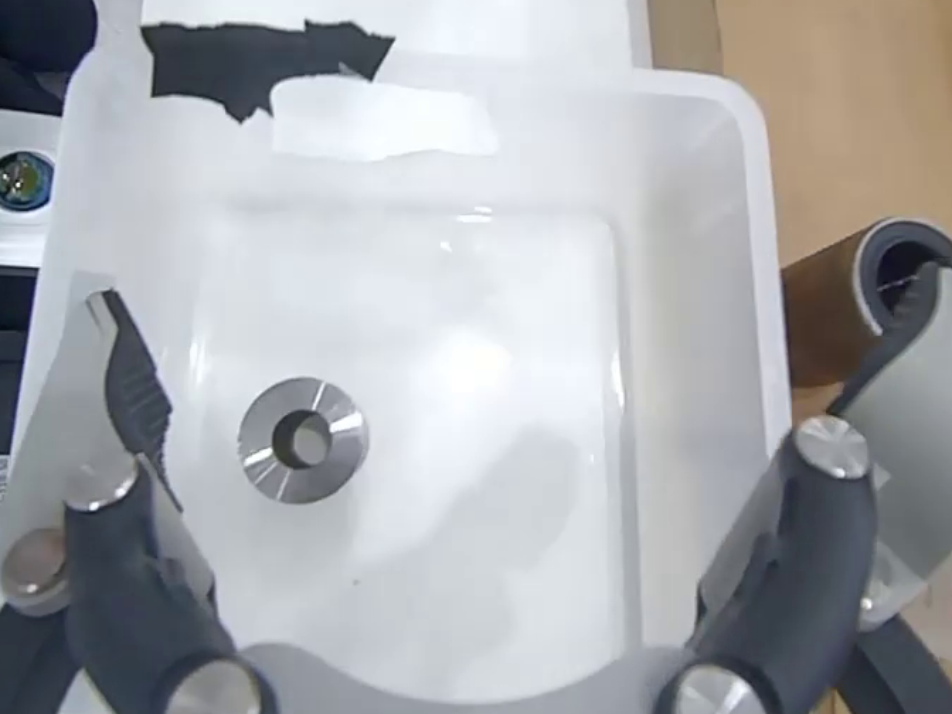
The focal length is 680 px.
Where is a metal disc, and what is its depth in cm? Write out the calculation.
Location: (302, 442)
Endpoints: (255, 487), (348, 394)
Span in the image = sqrt((348 - 255)**2 + (487 - 394)**2) = 132 px
Real span ~ 3.8 cm
Distance from the camera = focal length * real span / span in the image = 680 * 3.8 / 132 = 19.6 cm
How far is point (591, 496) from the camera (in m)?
0.26
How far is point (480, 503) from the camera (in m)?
0.26
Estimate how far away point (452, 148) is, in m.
0.24
